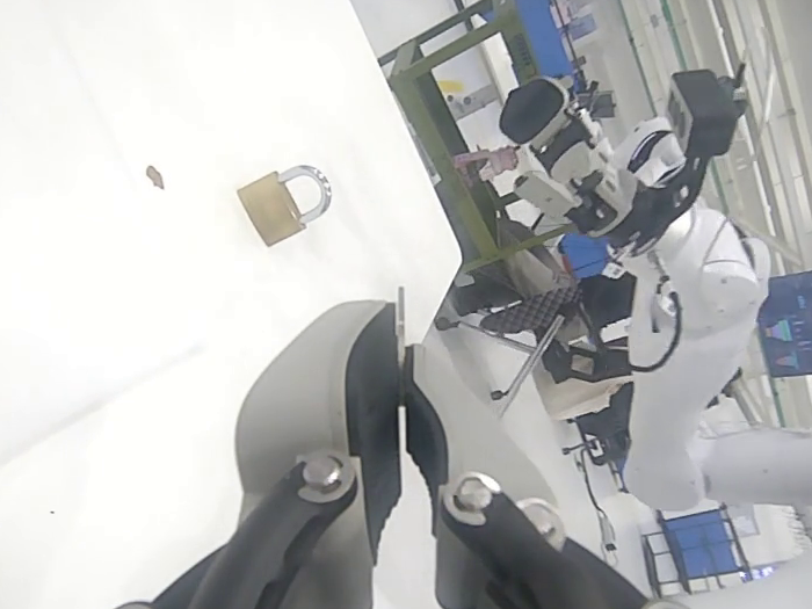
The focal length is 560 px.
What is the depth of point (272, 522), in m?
0.085
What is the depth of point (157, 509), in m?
0.254
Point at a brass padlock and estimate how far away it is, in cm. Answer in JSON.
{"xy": [274, 212], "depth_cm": 38.9}
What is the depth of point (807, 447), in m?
0.578
